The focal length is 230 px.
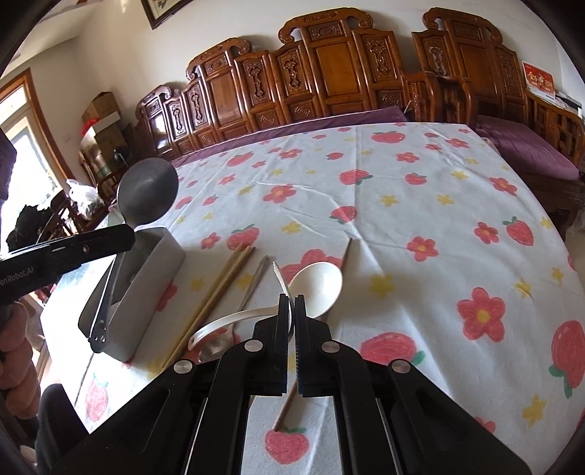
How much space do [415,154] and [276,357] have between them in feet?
1.373

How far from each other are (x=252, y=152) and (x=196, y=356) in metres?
0.530

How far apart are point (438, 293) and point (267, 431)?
189 millimetres

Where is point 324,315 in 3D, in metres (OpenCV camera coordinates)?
(0.030, 0.062, 0.196)

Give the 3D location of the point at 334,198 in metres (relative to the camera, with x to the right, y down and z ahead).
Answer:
(0.062, -0.069, 0.315)

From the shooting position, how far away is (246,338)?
20.2 centimetres

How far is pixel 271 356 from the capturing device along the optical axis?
0.253 ft

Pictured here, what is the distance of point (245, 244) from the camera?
302 mm

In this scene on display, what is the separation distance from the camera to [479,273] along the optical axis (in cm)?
16.6

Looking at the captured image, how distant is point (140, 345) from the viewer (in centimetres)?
22.6

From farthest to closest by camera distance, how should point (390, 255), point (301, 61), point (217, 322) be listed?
point (301, 61) > point (390, 255) > point (217, 322)

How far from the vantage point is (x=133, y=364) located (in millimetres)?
206

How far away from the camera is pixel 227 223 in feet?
1.161

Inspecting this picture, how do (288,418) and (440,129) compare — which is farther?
(440,129)

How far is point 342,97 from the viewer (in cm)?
96.7

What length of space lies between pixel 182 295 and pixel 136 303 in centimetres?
6.7

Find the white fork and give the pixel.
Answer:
(280, 279)

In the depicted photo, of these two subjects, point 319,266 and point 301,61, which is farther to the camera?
point 301,61
